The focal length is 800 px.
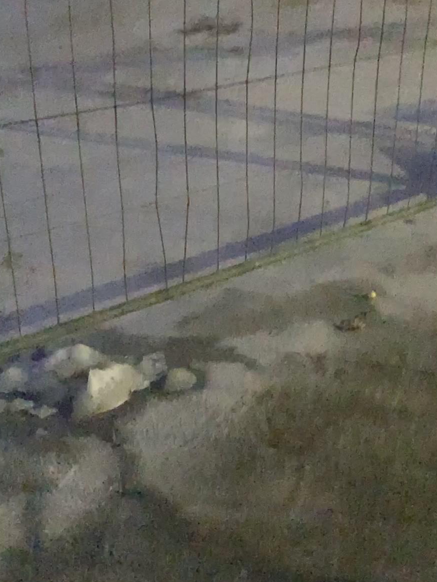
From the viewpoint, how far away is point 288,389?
2.18 metres

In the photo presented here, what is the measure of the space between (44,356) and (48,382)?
12 cm

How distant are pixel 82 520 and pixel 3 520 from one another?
0.17m

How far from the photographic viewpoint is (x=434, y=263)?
109 inches

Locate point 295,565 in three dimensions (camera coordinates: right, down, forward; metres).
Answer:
(0.16, 0.56, 1.70)

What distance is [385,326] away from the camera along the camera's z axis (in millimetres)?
2441

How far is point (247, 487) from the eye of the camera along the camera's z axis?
1876 mm

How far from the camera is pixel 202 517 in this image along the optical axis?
180 centimetres

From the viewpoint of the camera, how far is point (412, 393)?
217 centimetres

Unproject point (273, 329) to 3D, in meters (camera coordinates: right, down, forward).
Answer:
(0.17, 0.12, 2.42)

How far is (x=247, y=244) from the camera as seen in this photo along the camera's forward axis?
286cm

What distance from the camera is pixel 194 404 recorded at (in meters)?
2.12

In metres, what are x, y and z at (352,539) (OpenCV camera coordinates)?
(0.29, 0.53, 1.75)

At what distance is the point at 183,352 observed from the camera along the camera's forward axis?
2.32 metres
